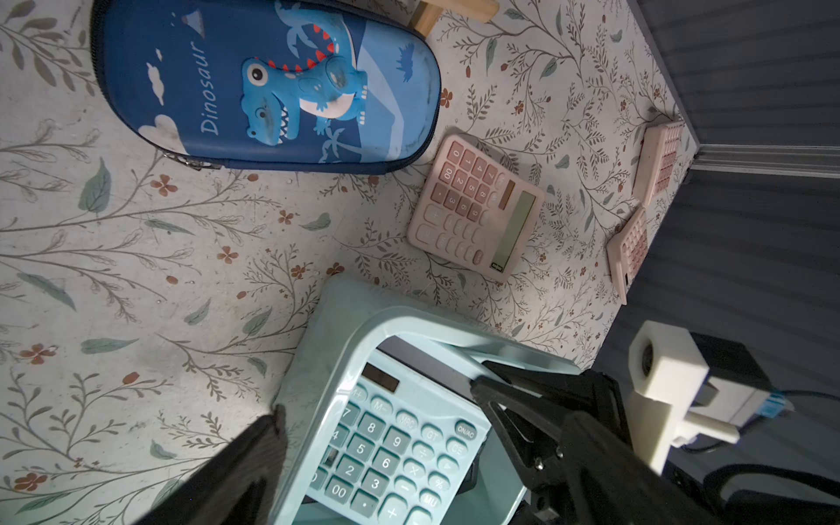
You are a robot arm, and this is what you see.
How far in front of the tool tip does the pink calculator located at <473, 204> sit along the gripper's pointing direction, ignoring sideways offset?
The pink calculator located at <473, 204>: 26 centimetres.
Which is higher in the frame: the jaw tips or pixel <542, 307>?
In the frame, pixel <542, 307> appears higher than the jaw tips.
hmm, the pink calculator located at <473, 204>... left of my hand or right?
Easy: right.
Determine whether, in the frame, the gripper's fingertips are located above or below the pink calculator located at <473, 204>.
The gripper's fingertips appear below the pink calculator located at <473, 204> in the frame.
